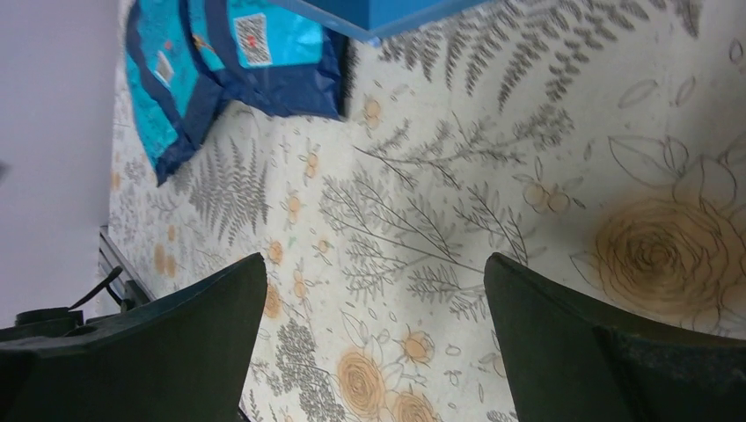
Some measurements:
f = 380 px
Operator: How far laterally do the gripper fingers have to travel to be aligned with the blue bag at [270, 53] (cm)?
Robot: 6.5 centimeters left or so.
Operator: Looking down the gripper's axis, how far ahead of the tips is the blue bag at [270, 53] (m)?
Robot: The blue bag at [270, 53] is 0.144 meters ahead.
